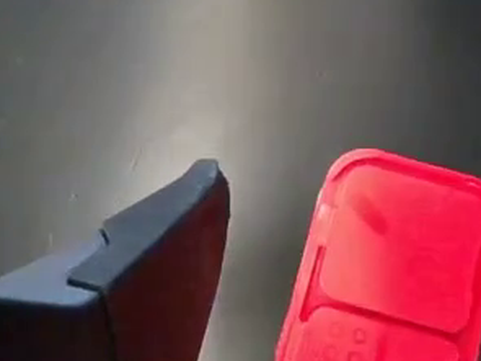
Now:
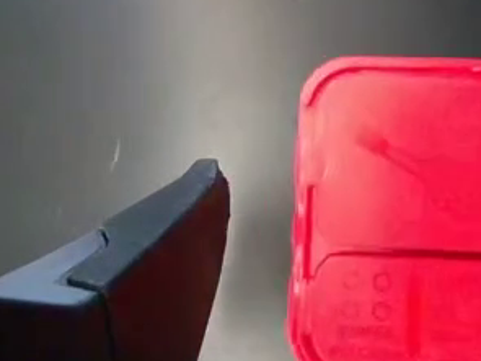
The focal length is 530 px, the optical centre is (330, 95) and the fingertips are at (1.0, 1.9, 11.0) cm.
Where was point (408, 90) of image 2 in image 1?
[413, 190]
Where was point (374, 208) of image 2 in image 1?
[366, 275]
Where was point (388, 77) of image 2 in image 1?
[401, 175]
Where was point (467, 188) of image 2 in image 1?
[442, 277]
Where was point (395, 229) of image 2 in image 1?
[379, 296]
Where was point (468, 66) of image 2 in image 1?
[464, 179]
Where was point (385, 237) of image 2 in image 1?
[370, 301]
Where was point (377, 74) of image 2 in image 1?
[393, 170]
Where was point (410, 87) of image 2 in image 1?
[415, 187]
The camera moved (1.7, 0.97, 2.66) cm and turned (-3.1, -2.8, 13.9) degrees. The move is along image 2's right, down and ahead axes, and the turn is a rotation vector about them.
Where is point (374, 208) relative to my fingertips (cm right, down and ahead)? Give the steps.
In image 1: (366, 275)
Lens distortion: small
Without the rotation = (366, 275) rotated by (3.1, 2.8, -13.9) degrees = (430, 228)
Disparity in x = 430 - 374 = 56 px
Pixels from centre = 430 - 330 = 100 px
Depth = (focal length * move right - pixels from centre * move ahead) / disparity = (530 * 1.7 - 100 * 2.66) / 56 = (901 - 266) / 56 = 635 / 56 = 11.3 cm
Right of the camera = (x - centre x) * depth / focal length = (374 - 330) * 11.3 / 530 = 0.9 cm
Down from the camera = (y - centre y) * depth / focal length = (208 - 95) * 11.3 / 530 = 2.4 cm
From the fingertips = (right, down, depth) - fingertips = (0.9, 2.4, 11.3) - (1.0, 1.9, 11.0) = (-0.1, 0.5, 0.3) cm
Between the fingers? yes
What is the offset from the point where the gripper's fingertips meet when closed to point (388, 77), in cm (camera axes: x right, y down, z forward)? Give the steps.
In image 1: (401, 175)
Lens distortion: small
Without the rotation = (401, 175) rotated by (3.1, 2.8, -13.9) degrees = (441, 124)
Disparity in x = 441 - 388 = 53 px
Pixels from centre = 441 - 330 = 111 px
Depth = (focal length * move right - pixels from centre * move ahead) / disparity = (530 * 1.7 - 111 * 2.66) / 53 = (901 - 295.26) / 53 = 605.74 / 53 = 11.4 cm
Right of the camera = (x - centre x) * depth / focal length = (388 - 330) * 11.4 / 530 = 1.2 cm
Down from the camera = (y - centre y) * depth / focal length = (77 - 95) * 11.4 / 530 = -0.4 cm
From the fingertips = (right, down, depth) - fingertips = (1.2, -0.4, 11.4) - (1.0, 1.9, 11.0) = (0.2, -2.3, 0.4) cm
Between the fingers? no
